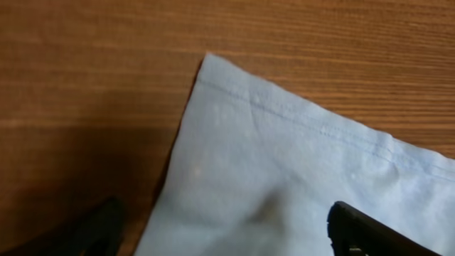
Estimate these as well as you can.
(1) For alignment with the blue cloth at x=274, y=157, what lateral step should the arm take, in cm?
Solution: Right 2.8 cm
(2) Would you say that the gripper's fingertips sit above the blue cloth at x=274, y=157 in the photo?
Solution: No
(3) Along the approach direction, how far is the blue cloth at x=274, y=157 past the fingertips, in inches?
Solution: 1.7 in
